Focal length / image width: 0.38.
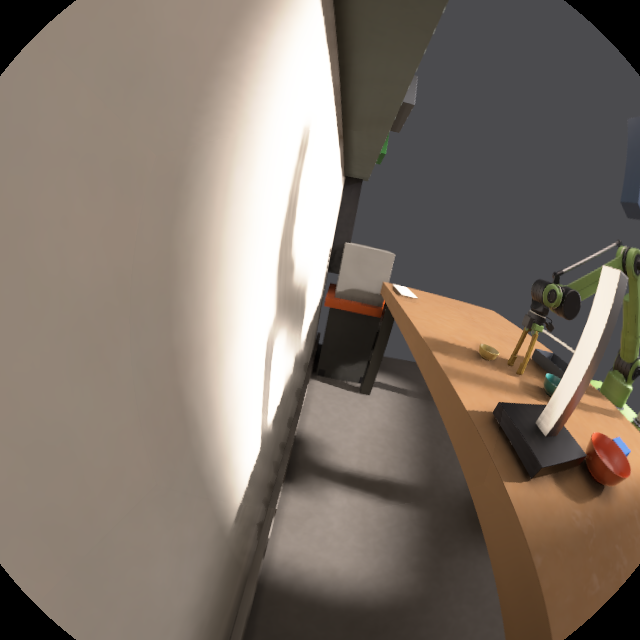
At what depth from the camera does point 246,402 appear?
0.32 meters

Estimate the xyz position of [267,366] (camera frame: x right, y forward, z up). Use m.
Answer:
(-0.093, 0.419, -0.083)

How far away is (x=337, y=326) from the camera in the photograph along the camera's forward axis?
1.76 m

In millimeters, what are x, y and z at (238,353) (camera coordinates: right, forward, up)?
(-90, 255, -37)

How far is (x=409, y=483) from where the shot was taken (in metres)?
1.05

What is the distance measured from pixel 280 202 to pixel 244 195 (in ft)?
0.38

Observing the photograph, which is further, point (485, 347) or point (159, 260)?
point (485, 347)

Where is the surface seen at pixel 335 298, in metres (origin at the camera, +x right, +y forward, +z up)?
(0.108, 1.689, 0.150)

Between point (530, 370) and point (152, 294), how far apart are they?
1.01m

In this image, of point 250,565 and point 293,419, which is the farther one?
point 293,419

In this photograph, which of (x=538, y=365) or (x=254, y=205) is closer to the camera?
(x=254, y=205)

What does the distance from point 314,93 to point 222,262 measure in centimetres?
33.5

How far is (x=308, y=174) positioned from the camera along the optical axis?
0.40m

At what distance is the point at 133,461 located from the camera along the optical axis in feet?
0.30

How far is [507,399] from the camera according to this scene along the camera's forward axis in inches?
17.69

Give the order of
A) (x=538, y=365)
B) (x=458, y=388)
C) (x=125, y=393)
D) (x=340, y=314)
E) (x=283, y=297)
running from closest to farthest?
(x=125, y=393) < (x=283, y=297) < (x=458, y=388) < (x=538, y=365) < (x=340, y=314)

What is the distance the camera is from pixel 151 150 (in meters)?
0.07

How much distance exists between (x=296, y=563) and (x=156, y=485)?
0.98m

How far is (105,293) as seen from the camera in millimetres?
70

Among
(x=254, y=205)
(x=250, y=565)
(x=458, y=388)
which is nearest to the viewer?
(x=254, y=205)

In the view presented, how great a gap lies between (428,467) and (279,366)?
123.1 centimetres

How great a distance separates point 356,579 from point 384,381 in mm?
1586

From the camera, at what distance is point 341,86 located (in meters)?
0.45
